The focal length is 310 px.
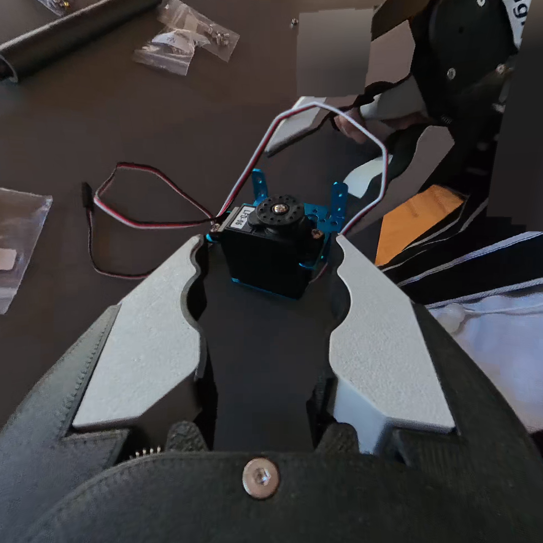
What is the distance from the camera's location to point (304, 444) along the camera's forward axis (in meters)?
0.153

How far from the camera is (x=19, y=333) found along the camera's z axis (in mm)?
127

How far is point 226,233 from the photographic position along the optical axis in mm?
133

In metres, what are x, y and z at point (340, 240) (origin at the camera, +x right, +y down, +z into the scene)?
(0.028, -0.013, 0.123)

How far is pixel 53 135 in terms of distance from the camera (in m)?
0.170

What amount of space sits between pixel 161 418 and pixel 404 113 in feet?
0.734

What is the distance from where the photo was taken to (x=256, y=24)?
0.305 meters

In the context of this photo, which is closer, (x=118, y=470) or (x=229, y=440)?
(x=118, y=470)

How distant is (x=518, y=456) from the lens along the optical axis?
0.057 meters

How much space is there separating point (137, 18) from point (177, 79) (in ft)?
0.224

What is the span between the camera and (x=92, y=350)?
78 millimetres

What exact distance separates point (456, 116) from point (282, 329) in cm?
16.7

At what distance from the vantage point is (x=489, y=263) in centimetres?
19.2

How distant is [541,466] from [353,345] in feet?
0.128

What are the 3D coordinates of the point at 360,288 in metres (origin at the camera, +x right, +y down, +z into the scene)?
(0.028, 0.005, 0.098)

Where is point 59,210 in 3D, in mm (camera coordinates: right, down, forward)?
(-108, -31, 154)

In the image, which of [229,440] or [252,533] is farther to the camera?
[229,440]

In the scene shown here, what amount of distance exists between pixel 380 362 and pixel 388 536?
0.115 ft

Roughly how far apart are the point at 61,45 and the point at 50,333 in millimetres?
181

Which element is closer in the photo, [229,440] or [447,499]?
[447,499]

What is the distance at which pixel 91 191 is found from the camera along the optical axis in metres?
0.163
